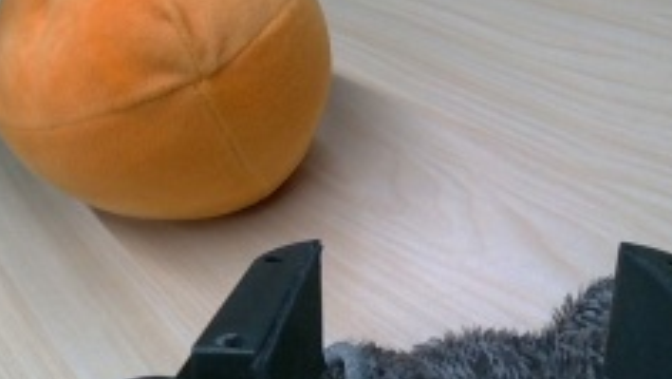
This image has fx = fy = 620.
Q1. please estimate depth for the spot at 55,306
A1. Roughly 9.6 inches.

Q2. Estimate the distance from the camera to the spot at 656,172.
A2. Close to 9.0 inches.

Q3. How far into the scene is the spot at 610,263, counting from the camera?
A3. About 7.8 inches from the camera.

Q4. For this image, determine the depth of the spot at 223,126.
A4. Roughly 8.4 inches from the viewpoint.

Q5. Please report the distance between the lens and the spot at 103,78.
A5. Roughly 8.0 inches.

